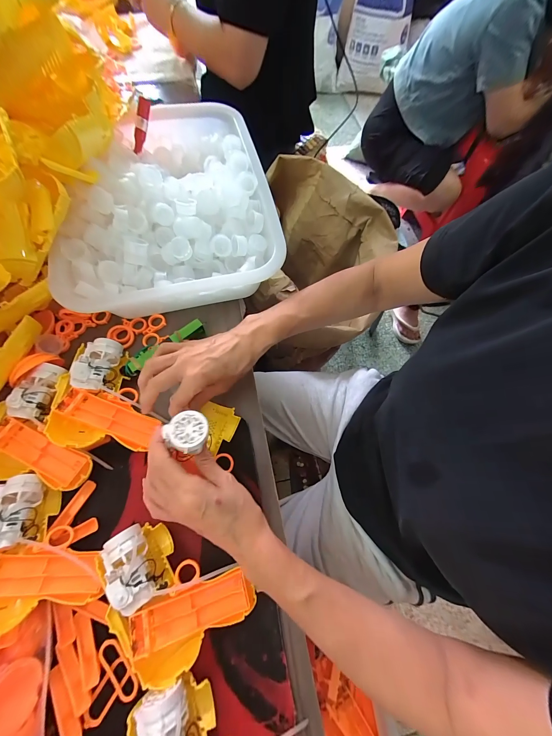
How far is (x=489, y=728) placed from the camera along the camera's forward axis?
18.4 centimetres

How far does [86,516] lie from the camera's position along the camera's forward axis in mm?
314

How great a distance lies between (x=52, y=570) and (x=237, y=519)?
201mm

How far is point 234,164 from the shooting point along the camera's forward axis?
15.97 inches

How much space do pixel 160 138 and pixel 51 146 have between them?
8.07 inches

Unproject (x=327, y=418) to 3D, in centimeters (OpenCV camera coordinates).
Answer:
(9.3, 9.2, 48.7)

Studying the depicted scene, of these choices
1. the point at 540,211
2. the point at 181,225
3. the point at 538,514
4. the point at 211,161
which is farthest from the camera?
the point at 211,161

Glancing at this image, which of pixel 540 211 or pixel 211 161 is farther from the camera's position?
pixel 211 161

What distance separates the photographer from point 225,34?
56.8cm

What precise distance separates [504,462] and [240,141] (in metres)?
0.53

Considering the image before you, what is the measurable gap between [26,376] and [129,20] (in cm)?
100.4

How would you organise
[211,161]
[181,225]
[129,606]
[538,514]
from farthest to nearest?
1. [211,161]
2. [181,225]
3. [129,606]
4. [538,514]

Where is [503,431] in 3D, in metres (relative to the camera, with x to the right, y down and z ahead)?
(0.157, 0.044, 0.187)

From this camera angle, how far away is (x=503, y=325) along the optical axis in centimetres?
20.3

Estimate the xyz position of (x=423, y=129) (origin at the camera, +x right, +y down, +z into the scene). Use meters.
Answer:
(0.561, -0.909, 1.026)

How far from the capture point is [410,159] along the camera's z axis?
3.482 feet

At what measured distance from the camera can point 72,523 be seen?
307 millimetres

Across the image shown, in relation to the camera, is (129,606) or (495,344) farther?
(129,606)

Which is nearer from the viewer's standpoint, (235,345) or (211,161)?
(235,345)

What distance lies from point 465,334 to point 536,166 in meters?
0.52

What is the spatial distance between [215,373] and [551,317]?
280mm

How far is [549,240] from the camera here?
184mm

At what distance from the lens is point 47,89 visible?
0.35 metres
